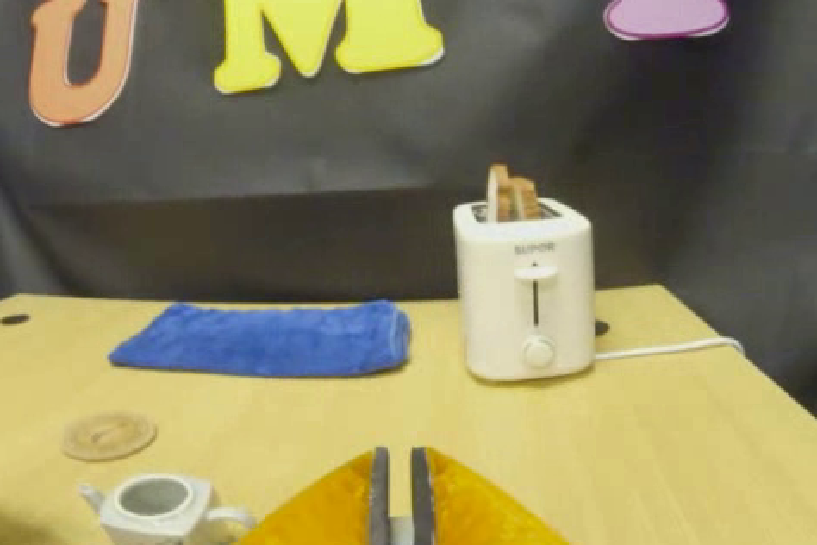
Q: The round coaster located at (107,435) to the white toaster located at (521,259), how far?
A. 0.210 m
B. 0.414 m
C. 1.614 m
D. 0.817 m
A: B. 0.414 m
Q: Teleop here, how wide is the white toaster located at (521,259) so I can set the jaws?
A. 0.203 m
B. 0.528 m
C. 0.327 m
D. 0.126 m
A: D. 0.126 m
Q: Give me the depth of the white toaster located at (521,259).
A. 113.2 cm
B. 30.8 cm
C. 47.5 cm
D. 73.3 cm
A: C. 47.5 cm
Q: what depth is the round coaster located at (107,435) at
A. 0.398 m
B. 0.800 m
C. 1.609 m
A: A. 0.398 m
